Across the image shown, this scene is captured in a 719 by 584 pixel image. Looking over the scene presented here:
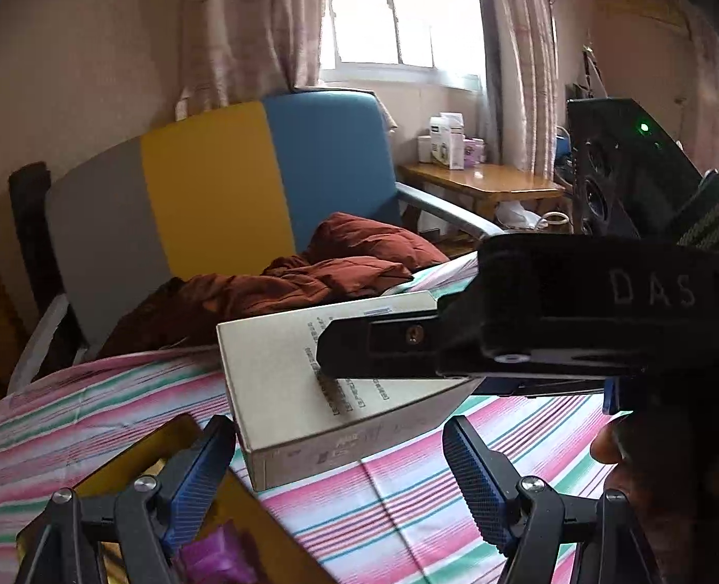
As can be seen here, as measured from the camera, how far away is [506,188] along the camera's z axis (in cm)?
97.0

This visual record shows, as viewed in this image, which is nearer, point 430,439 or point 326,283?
point 430,439

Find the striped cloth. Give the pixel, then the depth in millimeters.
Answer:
[419,513], 208 millimeters

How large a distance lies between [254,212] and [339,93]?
491 millimetres

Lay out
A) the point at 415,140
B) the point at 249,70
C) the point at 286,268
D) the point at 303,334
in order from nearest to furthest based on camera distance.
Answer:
the point at 303,334, the point at 286,268, the point at 249,70, the point at 415,140

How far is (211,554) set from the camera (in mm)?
151

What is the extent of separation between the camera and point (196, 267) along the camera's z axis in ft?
2.737

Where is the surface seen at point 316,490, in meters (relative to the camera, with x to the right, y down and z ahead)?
(-0.035, 0.167, 0.229)

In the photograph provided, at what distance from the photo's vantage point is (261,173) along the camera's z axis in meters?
0.839

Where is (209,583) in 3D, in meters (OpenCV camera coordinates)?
(-0.105, 0.204, 0.134)

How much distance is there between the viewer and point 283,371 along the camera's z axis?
0.104m

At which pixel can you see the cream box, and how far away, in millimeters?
(289, 384), 100 millimeters

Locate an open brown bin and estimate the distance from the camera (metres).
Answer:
(284, 549), 0.181 metres

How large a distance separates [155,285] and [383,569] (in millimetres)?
912

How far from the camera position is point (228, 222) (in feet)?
2.743

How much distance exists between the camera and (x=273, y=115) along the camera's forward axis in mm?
820

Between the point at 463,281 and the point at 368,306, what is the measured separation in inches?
16.00

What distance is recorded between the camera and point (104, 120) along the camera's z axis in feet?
2.380

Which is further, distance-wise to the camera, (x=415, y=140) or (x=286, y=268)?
(x=415, y=140)

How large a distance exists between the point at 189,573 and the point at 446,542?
201 millimetres
